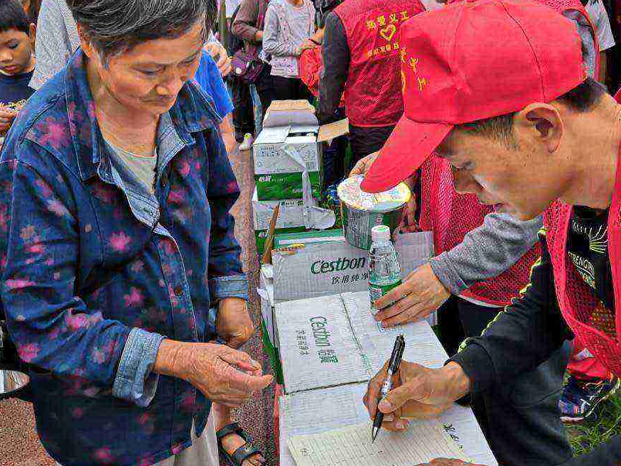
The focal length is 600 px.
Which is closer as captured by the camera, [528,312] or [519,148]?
[519,148]

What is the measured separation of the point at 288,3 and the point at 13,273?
5.37m

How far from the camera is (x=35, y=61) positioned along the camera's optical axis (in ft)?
8.00

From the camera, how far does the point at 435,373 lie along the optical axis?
1.51 metres

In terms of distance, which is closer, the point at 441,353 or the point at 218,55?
the point at 441,353

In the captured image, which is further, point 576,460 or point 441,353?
point 441,353

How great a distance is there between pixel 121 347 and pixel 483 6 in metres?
1.04

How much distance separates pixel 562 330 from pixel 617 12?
4.89 metres

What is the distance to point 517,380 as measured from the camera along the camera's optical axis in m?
1.90

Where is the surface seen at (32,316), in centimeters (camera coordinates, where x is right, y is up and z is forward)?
(-59, -17, 131)

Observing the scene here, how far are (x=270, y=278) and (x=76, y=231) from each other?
138cm

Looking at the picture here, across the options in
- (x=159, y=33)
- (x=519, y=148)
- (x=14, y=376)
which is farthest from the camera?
(x=14, y=376)

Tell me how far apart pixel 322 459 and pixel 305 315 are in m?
0.64

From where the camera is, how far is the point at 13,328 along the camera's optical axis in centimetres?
135

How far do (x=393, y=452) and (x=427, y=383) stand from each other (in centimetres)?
17

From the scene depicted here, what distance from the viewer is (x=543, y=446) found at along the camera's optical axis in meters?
1.99

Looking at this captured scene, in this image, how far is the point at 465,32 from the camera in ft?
3.33

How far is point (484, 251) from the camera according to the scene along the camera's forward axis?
1854 millimetres

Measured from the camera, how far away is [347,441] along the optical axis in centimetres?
146

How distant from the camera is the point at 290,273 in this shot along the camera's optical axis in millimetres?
2242

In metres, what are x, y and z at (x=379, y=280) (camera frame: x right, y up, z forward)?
(0.22, -0.15, 1.94)

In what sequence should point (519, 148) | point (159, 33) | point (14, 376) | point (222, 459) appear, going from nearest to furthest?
point (519, 148)
point (159, 33)
point (14, 376)
point (222, 459)

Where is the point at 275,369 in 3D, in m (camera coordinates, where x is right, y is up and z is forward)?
(-0.13, -0.51, 2.37)
